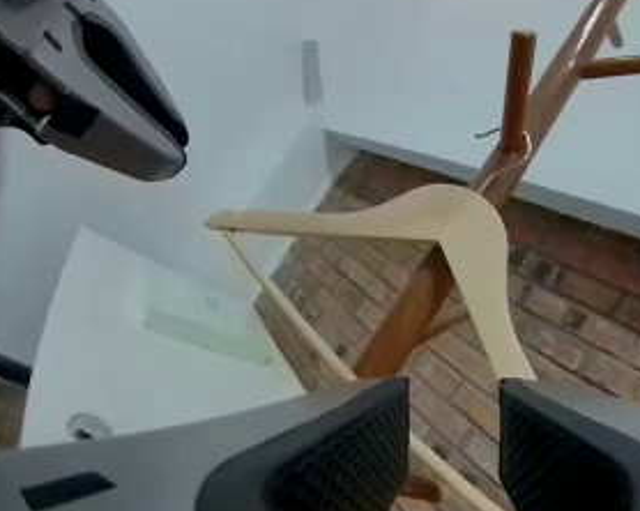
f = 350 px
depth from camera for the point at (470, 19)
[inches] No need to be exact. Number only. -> 33
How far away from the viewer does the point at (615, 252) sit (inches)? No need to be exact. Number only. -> 18
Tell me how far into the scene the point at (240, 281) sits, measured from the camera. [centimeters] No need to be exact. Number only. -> 135
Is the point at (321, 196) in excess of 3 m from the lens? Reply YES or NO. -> NO
